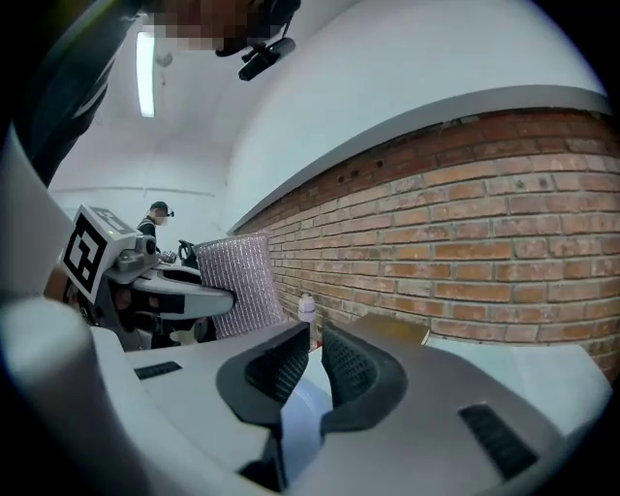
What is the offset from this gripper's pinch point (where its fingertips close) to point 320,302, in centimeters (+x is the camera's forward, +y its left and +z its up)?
(62.5, -4.0, -24.5)

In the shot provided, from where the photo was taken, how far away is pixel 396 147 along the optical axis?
1.497ft

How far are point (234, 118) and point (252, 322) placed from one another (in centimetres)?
276.7

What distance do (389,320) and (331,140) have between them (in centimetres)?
71.0

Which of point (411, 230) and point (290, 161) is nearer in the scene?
point (411, 230)

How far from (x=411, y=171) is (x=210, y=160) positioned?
310.0cm

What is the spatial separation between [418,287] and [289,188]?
2.722 feet

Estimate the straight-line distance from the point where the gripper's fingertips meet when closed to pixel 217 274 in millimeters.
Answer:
112

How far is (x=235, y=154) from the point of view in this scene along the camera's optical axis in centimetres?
201.5

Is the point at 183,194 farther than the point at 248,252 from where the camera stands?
Yes

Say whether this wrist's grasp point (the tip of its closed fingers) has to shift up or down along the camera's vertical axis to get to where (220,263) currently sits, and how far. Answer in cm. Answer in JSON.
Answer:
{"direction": "up", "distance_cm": 3.2}

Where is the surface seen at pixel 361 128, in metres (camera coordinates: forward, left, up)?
(0.413, -0.167, 0.409)

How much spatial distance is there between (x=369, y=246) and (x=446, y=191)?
32.8cm

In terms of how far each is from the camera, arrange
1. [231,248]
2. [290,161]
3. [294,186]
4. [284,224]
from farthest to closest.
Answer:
[284,224], [294,186], [290,161], [231,248]

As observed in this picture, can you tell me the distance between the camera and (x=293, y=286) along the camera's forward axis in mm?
924

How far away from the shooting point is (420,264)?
1.317 feet

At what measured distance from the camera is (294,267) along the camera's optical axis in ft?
3.026

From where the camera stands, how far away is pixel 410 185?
1.411ft

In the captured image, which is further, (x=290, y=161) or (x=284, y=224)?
(x=284, y=224)

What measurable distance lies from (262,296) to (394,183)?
1.825 ft

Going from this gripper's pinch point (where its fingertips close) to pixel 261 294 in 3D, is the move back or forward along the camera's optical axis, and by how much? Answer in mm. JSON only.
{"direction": "forward", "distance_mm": 57}

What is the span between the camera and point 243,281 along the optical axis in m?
0.157

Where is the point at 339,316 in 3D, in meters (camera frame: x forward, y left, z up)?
(0.632, -0.119, -0.327)

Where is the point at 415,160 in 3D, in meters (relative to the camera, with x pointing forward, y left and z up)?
(0.410, -0.357, 0.302)

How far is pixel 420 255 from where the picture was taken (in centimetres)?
40.3

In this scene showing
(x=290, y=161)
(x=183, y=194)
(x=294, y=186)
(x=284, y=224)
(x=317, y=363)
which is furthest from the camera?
(x=183, y=194)

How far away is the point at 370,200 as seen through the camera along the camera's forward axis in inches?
21.54
